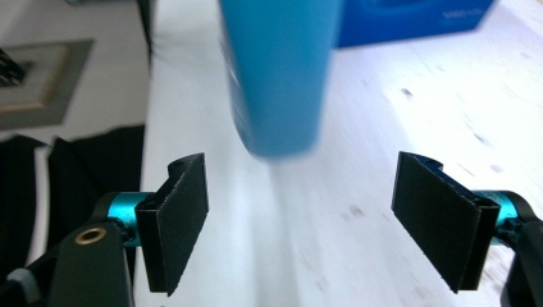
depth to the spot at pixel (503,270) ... 184mm.
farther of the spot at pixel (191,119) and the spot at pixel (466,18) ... The spot at pixel (466,18).
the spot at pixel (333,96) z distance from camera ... 279mm.
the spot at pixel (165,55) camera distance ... 327mm.
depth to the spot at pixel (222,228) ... 206mm.
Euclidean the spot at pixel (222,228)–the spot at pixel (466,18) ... 351mm.
